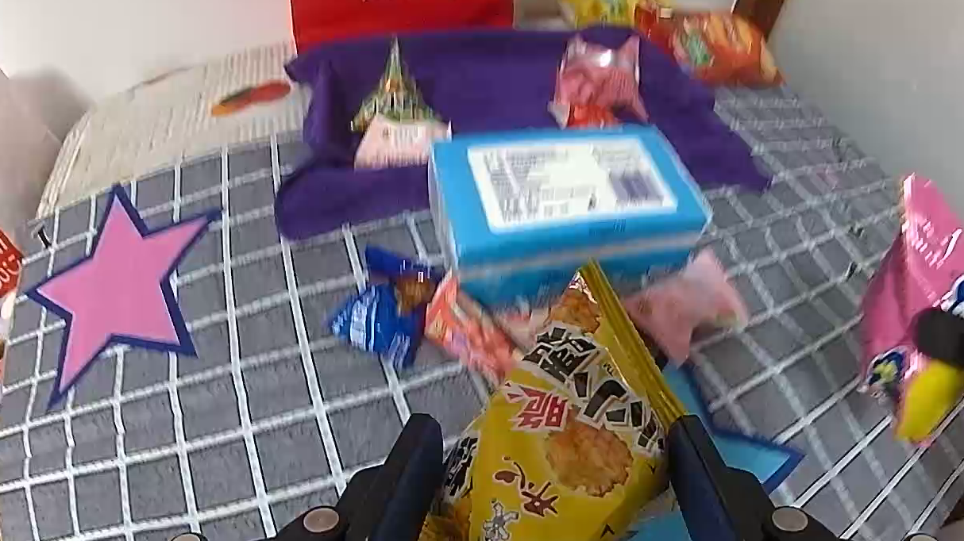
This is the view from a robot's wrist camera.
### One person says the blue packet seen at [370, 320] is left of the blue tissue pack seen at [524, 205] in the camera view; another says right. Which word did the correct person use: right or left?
left

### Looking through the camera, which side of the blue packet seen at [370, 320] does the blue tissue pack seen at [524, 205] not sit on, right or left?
left

